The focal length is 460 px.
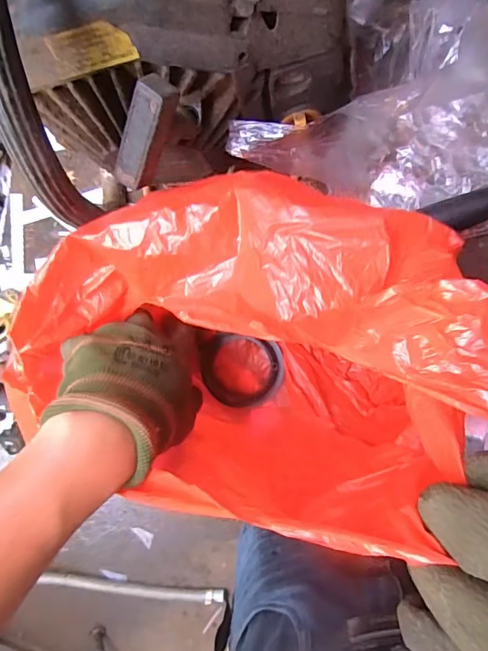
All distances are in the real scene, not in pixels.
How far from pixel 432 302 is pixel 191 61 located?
0.709 feet

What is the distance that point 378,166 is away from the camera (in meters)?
0.401

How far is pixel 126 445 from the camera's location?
0.878 ft

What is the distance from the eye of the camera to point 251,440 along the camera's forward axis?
38.6cm

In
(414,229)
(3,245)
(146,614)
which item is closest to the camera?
(414,229)

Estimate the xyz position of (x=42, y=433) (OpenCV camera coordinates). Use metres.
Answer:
(-0.119, 0.064, 0.270)

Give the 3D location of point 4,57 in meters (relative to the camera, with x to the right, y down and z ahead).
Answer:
(-0.116, -0.130, 0.221)

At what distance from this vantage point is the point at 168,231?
27.8cm

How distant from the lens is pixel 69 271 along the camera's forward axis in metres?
0.319

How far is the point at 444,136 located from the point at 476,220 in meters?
0.085

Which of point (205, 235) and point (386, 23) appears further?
point (386, 23)

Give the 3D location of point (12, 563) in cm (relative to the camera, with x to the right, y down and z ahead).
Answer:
(-11.8, 12.1, 23.2)

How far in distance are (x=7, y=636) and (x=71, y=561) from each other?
336mm

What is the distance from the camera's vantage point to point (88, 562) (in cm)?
134.7

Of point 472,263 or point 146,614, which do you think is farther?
point 146,614

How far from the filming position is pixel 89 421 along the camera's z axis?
26.5 centimetres

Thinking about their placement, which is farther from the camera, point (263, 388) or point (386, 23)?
point (263, 388)

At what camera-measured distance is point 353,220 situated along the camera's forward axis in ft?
0.789

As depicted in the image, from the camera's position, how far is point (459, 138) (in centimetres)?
39.0

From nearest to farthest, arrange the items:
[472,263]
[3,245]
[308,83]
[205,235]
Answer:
[205,235] → [308,83] → [472,263] → [3,245]

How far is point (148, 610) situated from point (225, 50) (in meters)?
1.457

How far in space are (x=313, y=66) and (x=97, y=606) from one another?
155.4cm

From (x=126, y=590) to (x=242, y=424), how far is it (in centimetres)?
120.4
